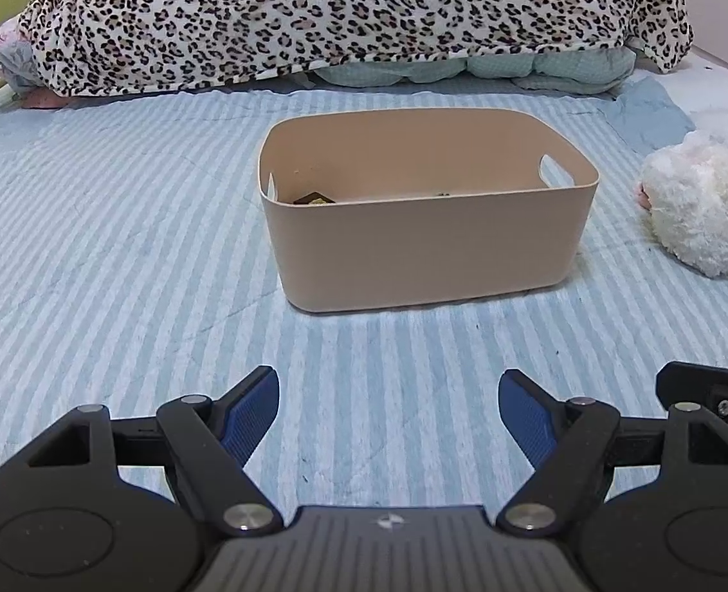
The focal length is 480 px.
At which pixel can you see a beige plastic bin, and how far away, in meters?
(429, 240), 0.368 meters

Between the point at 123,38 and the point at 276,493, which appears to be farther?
the point at 123,38

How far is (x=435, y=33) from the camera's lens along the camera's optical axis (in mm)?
776

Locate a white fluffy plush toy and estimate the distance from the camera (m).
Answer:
(702, 208), 0.421 m

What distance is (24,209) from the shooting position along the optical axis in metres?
0.536

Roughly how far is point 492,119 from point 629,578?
1.750 feet

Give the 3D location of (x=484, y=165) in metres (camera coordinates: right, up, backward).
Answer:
(0.143, 0.154, -0.543)

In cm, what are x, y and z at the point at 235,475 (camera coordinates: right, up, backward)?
(-2.1, -2.9, -7.3)

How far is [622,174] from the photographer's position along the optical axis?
63.2 cm

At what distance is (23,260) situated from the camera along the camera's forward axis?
459 mm

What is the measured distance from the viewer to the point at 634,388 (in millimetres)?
352

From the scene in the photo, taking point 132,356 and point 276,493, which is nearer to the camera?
point 276,493

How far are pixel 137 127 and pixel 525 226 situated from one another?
2.224 feet

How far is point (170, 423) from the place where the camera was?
0.294ft

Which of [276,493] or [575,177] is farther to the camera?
[575,177]

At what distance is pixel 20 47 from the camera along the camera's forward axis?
72.8 centimetres

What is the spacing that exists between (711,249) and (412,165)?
35.8 centimetres

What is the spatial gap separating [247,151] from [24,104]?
0.699 meters

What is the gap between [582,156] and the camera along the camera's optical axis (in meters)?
0.409
